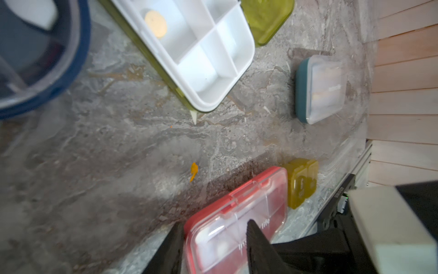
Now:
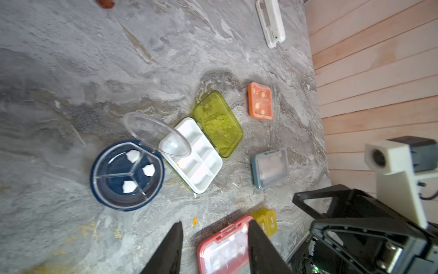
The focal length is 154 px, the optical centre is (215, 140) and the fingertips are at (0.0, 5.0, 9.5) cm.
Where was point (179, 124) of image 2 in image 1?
out of view
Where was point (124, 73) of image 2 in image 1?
out of view
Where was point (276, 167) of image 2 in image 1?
[333, 88]
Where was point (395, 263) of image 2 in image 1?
out of view
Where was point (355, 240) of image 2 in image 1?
out of view
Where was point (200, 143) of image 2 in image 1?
out of view
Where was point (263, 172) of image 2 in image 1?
[315, 92]
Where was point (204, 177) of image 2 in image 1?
[213, 79]
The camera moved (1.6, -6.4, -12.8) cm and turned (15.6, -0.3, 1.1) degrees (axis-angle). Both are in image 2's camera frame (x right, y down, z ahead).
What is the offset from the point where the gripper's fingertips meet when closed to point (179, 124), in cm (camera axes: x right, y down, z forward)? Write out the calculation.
Same point in image 1: out of view, so can't triangulate
Depth by eye ≈ 21.6 cm
Right of the camera ≈ -5.0 cm
Down from the camera ≈ -2.1 cm
From the fingertips = (right, down, depth) − fingertips = (-5.0, -2.1, 21.6) − (0.0, 5.0, 9.5) = (-5.0, -7.1, 12.1) cm
Would closing now pinch that exact spot? no
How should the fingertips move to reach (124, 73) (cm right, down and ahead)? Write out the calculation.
Same point in image 1: out of view, so can't triangulate
Depth by eye ≈ 19.1 cm
Right of the camera ≈ -11.3 cm
Down from the camera ≈ -7.8 cm
From the fingertips = (right, down, depth) − fingertips = (-11.3, -7.8, 19.1) − (0.0, 5.0, 9.5) = (-11.3, -12.8, 9.6) cm
Would closing now pinch that exact spot? no
